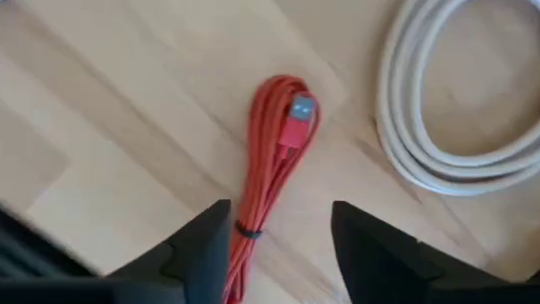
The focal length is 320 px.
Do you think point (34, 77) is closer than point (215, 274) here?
No

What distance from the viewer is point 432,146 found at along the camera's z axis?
19.3 cm

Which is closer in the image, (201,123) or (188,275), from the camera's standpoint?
(188,275)

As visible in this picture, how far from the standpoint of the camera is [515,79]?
0.682 ft

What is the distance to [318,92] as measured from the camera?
0.619 feet

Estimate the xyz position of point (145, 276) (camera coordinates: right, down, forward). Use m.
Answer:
(-0.022, 0.022, 0.056)

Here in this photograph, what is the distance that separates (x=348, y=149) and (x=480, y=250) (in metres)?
0.130

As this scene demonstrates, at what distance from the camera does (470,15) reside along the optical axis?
7.51 inches

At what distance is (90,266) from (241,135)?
118mm

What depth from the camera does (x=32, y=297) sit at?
0.032m

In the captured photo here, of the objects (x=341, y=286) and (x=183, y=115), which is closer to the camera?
(x=183, y=115)

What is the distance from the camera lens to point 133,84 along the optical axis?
0.549 feet

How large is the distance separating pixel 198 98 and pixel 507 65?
18.9 cm

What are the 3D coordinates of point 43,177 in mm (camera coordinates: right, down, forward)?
(-123, 14, 167)

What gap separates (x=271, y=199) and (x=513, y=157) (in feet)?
0.514

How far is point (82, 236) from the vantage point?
17.8 centimetres

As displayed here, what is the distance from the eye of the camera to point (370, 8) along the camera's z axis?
0.185 metres

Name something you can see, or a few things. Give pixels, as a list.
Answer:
- red cable [270, 160]
